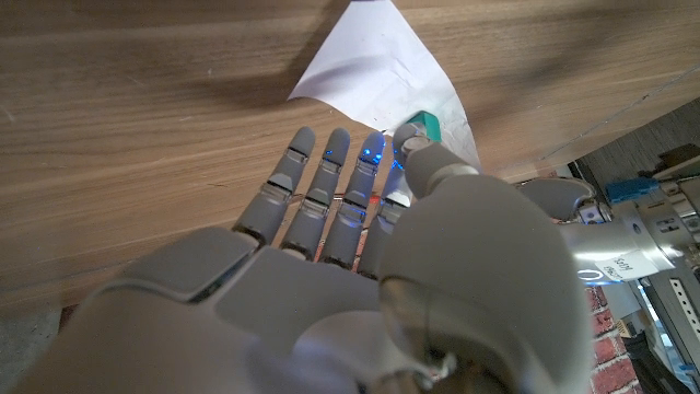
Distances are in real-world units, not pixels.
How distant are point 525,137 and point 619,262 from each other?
10.29 inches

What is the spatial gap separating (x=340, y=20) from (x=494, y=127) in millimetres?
280

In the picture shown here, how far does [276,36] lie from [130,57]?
0.240 feet

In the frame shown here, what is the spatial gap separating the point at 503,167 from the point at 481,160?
143 mm

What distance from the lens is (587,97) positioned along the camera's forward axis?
0.331 meters

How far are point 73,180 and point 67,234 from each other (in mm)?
132

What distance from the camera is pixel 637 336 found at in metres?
1.583

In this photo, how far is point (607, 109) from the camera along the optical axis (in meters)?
0.396

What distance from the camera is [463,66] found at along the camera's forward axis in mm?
201

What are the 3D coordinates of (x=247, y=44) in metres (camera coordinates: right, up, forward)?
(-0.059, 0.082, 0.135)

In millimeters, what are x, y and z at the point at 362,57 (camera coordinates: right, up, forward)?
(5, 89, 159)

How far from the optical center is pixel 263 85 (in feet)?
0.535

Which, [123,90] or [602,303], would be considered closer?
[123,90]

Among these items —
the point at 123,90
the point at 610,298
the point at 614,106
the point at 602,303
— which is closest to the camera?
the point at 123,90

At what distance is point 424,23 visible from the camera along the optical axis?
15.4 centimetres

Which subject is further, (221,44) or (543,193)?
(543,193)

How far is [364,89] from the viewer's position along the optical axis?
18.3 centimetres

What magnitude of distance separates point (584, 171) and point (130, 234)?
7.326ft

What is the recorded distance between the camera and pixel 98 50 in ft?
0.385

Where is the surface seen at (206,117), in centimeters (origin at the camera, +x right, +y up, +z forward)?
(-10.6, 5.8, 17.4)

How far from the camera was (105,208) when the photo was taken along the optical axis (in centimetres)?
24.4

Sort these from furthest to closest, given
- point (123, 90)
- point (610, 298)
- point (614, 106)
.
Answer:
point (610, 298) > point (614, 106) > point (123, 90)

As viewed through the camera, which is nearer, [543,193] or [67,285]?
[543,193]
